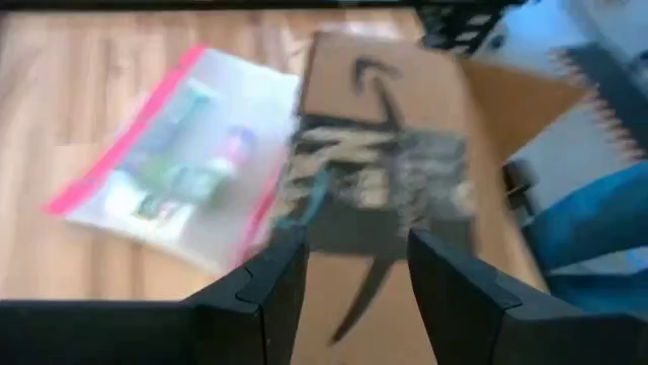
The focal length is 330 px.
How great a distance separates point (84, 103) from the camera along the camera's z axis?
1.575ft

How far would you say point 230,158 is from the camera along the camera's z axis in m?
0.445

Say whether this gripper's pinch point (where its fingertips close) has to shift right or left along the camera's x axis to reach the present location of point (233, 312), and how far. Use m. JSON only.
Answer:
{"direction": "left", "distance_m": 0.024}

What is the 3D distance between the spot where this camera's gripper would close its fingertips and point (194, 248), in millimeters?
336

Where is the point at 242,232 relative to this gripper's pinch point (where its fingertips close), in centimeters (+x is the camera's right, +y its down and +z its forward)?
(-11.7, 4.0, 30.4)

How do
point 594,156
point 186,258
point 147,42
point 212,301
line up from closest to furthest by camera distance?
point 212,301
point 186,258
point 147,42
point 594,156

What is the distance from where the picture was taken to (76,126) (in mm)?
462

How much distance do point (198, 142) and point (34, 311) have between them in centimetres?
44.7

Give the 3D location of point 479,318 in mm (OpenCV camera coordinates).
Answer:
(30, 26, 63)

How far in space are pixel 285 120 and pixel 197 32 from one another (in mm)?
251

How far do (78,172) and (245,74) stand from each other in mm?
276

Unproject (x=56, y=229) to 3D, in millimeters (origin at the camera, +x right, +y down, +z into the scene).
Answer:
(-332, 54, 397)

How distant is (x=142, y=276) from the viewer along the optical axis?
1.276 ft

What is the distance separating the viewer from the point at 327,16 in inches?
25.36

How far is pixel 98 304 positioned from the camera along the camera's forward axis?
0.037 metres

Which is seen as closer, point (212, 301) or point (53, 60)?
point (212, 301)

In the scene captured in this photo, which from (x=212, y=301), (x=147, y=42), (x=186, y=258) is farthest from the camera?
(x=147, y=42)

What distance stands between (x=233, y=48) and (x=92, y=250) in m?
0.386

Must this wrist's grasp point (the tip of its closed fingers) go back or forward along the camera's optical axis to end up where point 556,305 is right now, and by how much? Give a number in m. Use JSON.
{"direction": "back", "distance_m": 0.052}

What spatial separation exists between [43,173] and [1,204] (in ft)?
0.178

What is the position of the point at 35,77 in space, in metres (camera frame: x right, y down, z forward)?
(-0.437, -0.162, 0.487)

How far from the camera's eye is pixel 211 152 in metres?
0.446

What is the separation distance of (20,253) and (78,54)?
1.059ft

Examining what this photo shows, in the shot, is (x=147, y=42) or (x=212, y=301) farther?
(x=147, y=42)

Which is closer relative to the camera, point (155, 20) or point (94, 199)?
point (94, 199)

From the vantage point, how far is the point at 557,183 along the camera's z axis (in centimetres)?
144.0

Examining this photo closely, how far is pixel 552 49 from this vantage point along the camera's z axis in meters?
1.922
